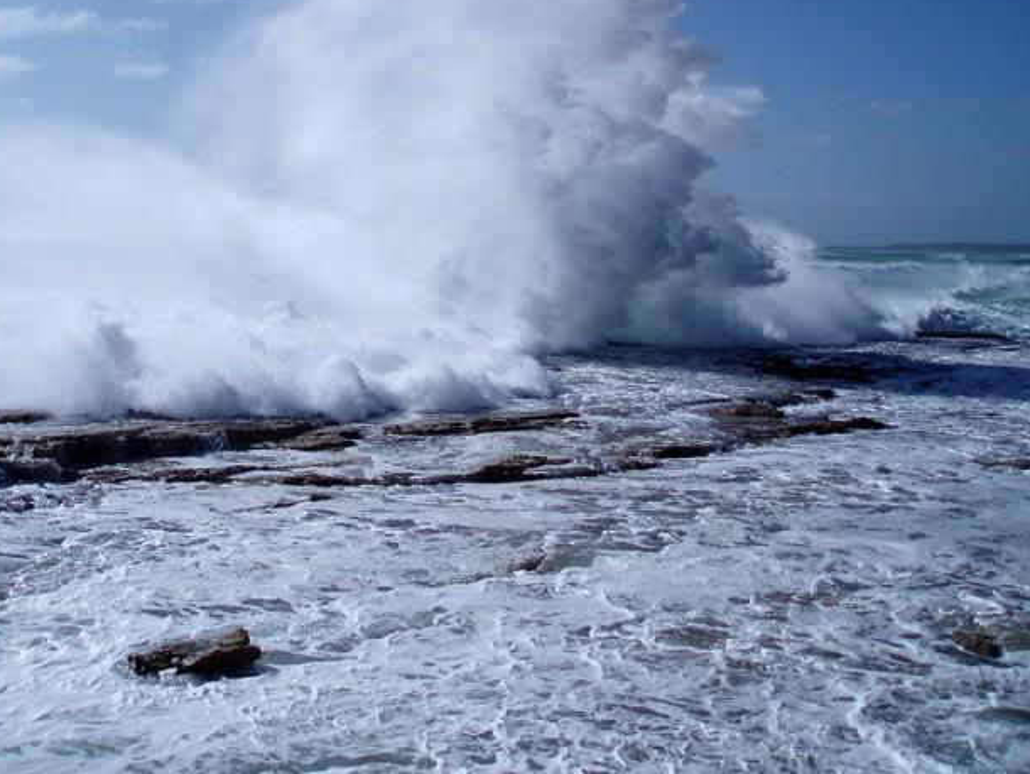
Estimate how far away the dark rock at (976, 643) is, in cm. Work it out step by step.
Opposite edges: (950, 634), (1003, 651)
True size ≈ 29.7 cm
Apparent size = √((1003 - 950)² + (651 - 634)²) = 56 px
Focal length ≈ 1000 px
Depth = focal length × true size / apparent size = 1000 × 29.7 / 56 = 530.4 cm
